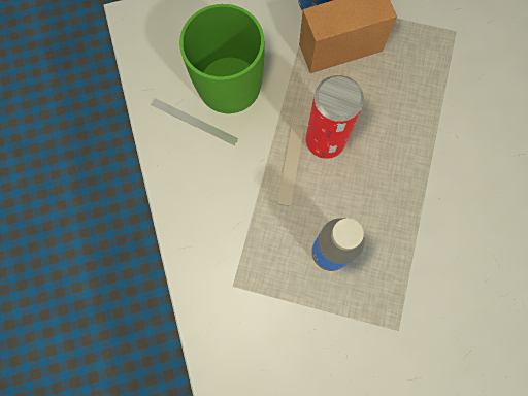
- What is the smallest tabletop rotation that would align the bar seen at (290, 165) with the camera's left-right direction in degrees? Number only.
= 80
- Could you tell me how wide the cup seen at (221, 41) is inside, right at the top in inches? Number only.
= 3.6
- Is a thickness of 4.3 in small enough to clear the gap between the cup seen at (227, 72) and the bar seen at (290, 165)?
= Nope.
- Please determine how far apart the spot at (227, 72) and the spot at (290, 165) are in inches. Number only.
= 6.2
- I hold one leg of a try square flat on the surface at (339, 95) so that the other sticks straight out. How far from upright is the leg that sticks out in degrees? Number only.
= 0
